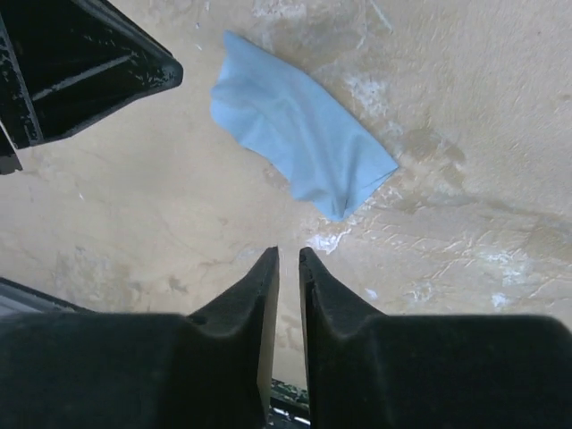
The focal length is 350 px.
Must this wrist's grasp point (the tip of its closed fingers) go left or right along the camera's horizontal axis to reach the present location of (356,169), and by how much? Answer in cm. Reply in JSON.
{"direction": "right", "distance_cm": 4.0}

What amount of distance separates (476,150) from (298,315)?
0.171 m

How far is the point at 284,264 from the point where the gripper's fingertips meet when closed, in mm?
118

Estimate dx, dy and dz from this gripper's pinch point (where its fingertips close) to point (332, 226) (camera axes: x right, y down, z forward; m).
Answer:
(0.028, -0.011, 0.088)

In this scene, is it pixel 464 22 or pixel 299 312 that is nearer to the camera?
pixel 464 22

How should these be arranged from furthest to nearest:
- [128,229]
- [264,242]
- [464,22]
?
[128,229] > [264,242] > [464,22]

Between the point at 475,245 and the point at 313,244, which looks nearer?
the point at 475,245

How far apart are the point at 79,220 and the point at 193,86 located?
0.213m

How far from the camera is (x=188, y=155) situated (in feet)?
0.896

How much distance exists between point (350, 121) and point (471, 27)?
0.075 meters

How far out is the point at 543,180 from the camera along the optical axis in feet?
0.580

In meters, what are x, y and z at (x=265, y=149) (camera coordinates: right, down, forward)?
(-0.018, -0.047, 0.237)

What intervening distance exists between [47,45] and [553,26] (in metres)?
0.214

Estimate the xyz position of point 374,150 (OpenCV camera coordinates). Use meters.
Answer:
(0.049, -0.041, 0.207)

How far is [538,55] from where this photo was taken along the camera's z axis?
16.2 cm

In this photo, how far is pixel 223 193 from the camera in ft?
0.884

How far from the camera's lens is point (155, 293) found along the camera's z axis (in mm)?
347

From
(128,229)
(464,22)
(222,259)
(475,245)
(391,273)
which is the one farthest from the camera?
(128,229)

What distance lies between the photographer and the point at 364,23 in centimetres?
19.0

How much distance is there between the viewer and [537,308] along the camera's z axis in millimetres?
197

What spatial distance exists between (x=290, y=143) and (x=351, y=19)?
3.10 inches

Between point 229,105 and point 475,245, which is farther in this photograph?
point 229,105

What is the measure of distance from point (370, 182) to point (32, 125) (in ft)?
0.557

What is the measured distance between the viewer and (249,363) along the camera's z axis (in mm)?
62

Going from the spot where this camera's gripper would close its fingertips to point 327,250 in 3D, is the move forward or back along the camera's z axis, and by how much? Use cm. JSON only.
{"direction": "forward", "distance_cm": 9.6}

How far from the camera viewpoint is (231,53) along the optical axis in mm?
228

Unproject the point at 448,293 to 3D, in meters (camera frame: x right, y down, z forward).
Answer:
(0.097, 0.046, 0.217)
